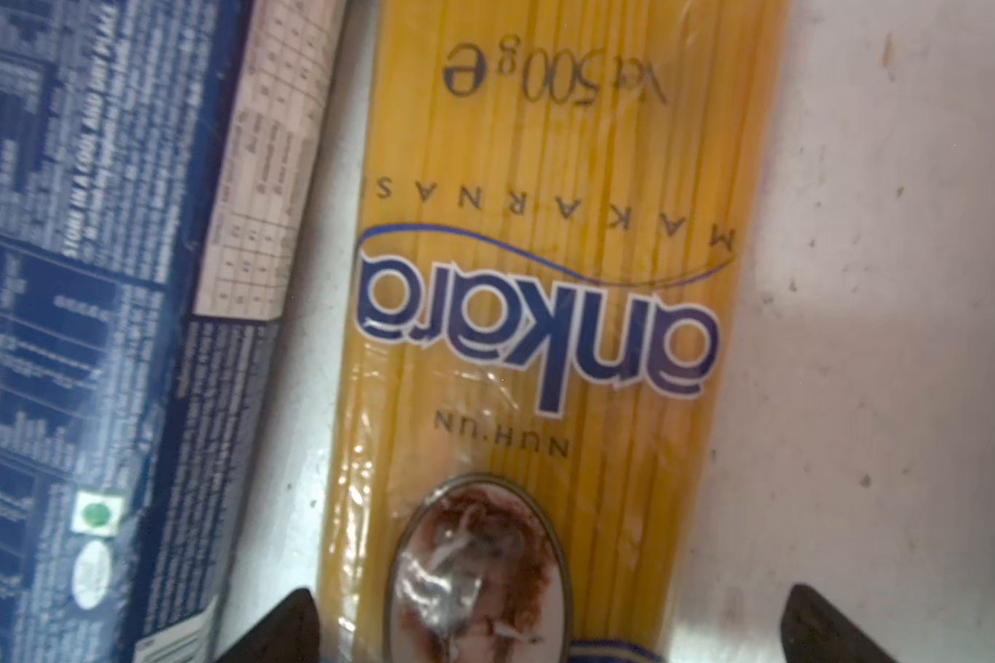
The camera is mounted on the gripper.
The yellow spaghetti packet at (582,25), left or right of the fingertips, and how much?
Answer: Approximately 0.9cm to the right.
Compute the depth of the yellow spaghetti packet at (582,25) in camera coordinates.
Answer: I'd say 9.1cm.
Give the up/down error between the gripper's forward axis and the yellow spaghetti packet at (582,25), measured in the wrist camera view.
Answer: 9.5cm up in the tool frame.
